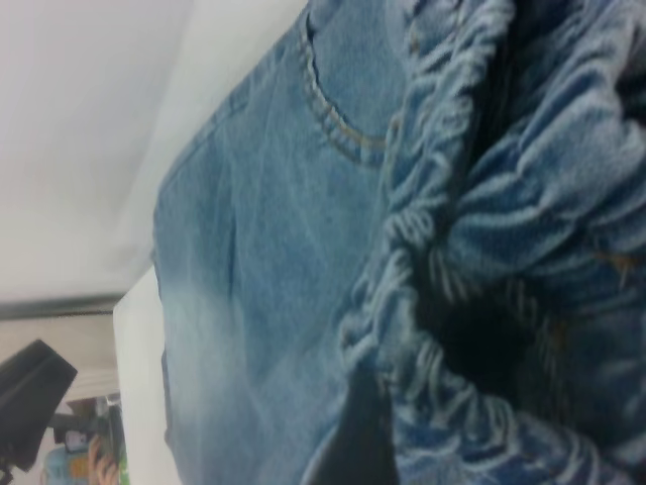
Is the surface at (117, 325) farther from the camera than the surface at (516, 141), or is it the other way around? the surface at (117, 325)
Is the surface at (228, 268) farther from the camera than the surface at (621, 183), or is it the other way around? the surface at (228, 268)
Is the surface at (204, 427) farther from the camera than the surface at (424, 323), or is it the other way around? the surface at (204, 427)
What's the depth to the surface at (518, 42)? approx. 13.5 cm
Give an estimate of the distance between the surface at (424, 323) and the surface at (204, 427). approx. 33.4 cm
